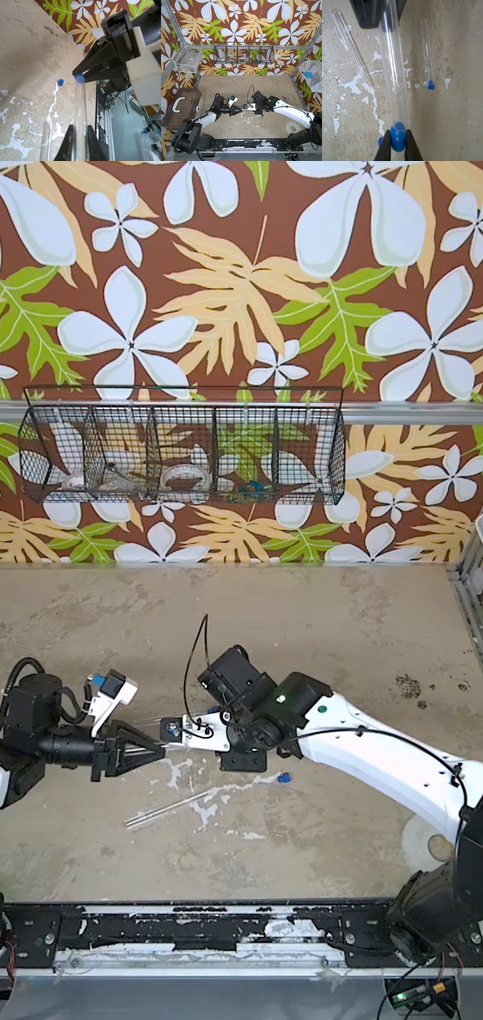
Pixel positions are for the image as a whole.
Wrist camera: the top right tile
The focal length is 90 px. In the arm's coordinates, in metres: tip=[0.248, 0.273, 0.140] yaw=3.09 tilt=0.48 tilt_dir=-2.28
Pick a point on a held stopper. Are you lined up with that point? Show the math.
Held stopper: pixel (398, 142)
Spot straight below the gripper: (397, 135)
Error right in the image ≈ -0.005 m
Error up in the image ≈ 0.005 m (measured parallel to the ground, though from here the point appears below the landing spot)
Image right, in the arm's axes = (cos(yaw), sin(yaw)) = (cos(3.09), sin(3.09)) = (-0.999, 0.052)
Image up, in the arm's axes = (-sin(yaw), cos(yaw)) = (-0.052, -0.999)
Move = error right × image right + error up × image up = -0.005 × (-0.999, 0.052) + 0.005 × (-0.052, -0.999) = (0.005, -0.005) m
Target = tip + move = (0.248, 0.273) + (0.005, -0.005) = (0.253, 0.268) m
Length of the move = √(0.005² + (-0.005)²) = 0.007 m
Lined up (within 0.02 m)? 0.007 < 0.02, so yes
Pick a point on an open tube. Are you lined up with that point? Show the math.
Open tube: pixel (351, 47)
Spot straight below the gripper: (397, 135)
Error right in the image ≈ -0.060 m
Error up in the image ≈ 0.108 m
Image right, in the arm's axes = (cos(yaw), sin(yaw)) = (cos(3.09), sin(3.09)) = (-0.999, 0.052)
Image up, in the arm's axes = (-sin(yaw), cos(yaw)) = (-0.052, -0.999)
Move = error right × image right + error up × image up = -0.060 × (-0.999, 0.052) + 0.108 × (-0.052, -0.999) = (0.054, -0.111) m
Target = tip + move = (0.248, 0.273) + (0.054, -0.111) = (0.302, 0.162) m
Length of the move = √(0.054² + (-0.111)²) = 0.123 m
Lined up (within 0.02 m)? 0.123 ≥ 0.02, so no
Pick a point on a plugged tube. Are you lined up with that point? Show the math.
Plugged tube: pixel (426, 50)
Spot straight below the gripper: (397, 135)
Error right in the image ≈ 0.115 m
Error up in the image ≈ 0.115 m
Image right, in the arm's axes = (cos(yaw), sin(yaw)) = (cos(3.09), sin(3.09)) = (-0.999, 0.052)
Image up, in the arm's axes = (-sin(yaw), cos(yaw)) = (-0.052, -0.999)
Move = error right × image right + error up × image up = 0.115 × (-0.999, 0.052) + 0.115 × (-0.052, -0.999) = (-0.121, -0.109) m
Target = tip + move = (0.248, 0.273) + (-0.121, -0.109) = (0.127, 0.164) m
Length of the move = √((-0.121)² + (-0.109)²) = 0.163 m
Lined up (within 0.02 m)? 0.163 ≥ 0.02, so no
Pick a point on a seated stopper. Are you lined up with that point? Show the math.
Seated stopper: pixel (431, 85)
Spot straight below the gripper: (397, 135)
Error right in the image ≈ 0.126 m
Error up in the image ≈ 0.032 m
Image right, in the arm's axes = (cos(yaw), sin(yaw)) = (cos(3.09), sin(3.09)) = (-0.999, 0.052)
Image up, in the arm's axes = (-sin(yaw), cos(yaw)) = (-0.052, -0.999)
Move = error right × image right + error up × image up = 0.126 × (-0.999, 0.052) + 0.032 × (-0.052, -0.999) = (-0.128, -0.025) m
Target = tip + move = (0.248, 0.273) + (-0.128, -0.025) = (0.120, 0.248) m
Length of the move = √((-0.128)² + (-0.025)²) = 0.130 m
Lined up (within 0.02 m)? 0.130 ≥ 0.02, so no
